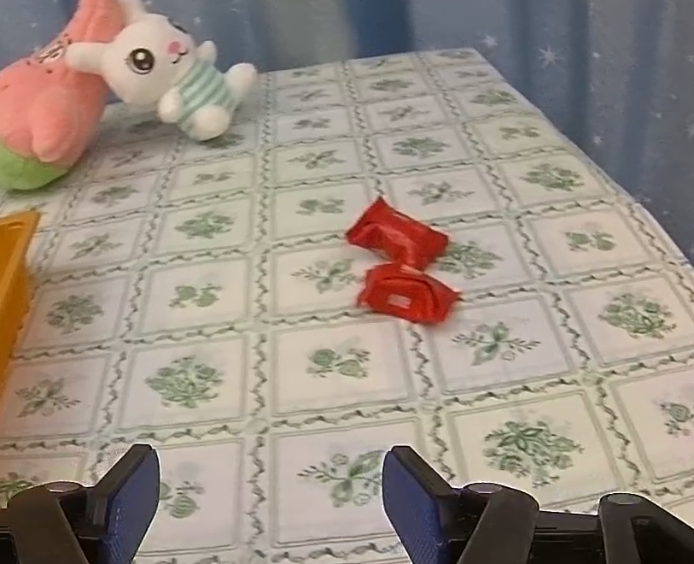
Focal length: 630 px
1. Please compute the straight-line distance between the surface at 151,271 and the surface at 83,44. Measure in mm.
It comes to 290 millimeters.
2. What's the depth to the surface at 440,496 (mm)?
Roughly 99 millimeters from the viewpoint.
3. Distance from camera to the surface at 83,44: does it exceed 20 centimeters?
yes
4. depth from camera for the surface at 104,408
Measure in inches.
Depth: 15.3 inches.
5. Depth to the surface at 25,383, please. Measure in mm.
That's 414 millimeters.
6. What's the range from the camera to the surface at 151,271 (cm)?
49.6 centimeters.
